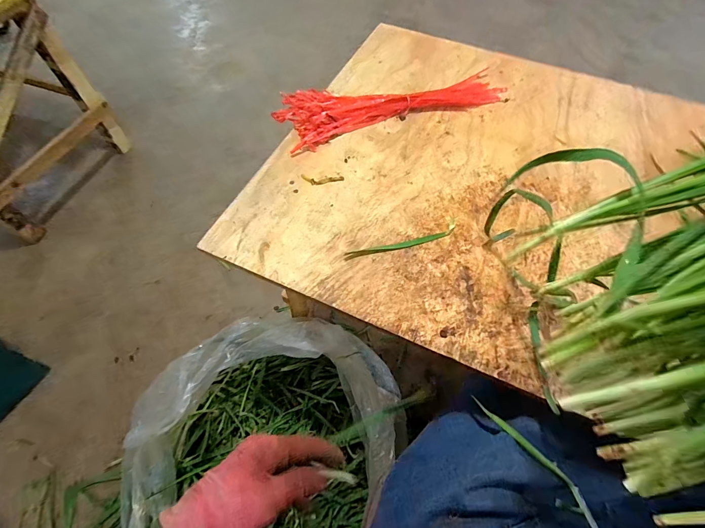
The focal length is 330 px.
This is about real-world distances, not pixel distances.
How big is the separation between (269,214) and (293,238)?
0.050 m

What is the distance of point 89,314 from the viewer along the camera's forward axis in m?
0.880

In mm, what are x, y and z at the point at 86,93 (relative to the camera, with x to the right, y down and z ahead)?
(-785, -504, 968)

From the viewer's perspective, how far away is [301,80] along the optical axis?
135.7cm

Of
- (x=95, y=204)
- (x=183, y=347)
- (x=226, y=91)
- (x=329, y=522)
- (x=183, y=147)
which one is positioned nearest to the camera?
(x=329, y=522)

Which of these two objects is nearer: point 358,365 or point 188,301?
point 358,365

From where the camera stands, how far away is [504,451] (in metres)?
0.336

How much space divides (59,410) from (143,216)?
1.877 ft

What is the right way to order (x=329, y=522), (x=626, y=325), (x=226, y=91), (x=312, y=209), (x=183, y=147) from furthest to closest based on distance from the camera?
(x=226, y=91) → (x=183, y=147) → (x=329, y=522) → (x=312, y=209) → (x=626, y=325)

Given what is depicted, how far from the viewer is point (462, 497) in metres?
0.316

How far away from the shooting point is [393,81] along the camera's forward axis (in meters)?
0.580

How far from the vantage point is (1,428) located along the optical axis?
0.713 m

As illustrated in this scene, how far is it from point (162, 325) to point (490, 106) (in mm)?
886

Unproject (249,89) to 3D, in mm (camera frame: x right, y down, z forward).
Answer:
(-407, -693, 1304)

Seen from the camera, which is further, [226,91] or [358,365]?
[226,91]

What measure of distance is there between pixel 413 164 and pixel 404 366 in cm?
51.5

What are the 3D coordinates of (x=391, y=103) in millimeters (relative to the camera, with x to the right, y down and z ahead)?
(62, -254, 520)

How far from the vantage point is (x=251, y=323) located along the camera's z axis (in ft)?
1.941

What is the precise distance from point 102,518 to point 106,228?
2.515 ft

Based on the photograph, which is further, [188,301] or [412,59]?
[188,301]

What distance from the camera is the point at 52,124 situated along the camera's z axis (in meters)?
1.226

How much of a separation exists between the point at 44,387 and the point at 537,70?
49.52 inches

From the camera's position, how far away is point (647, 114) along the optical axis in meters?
0.555
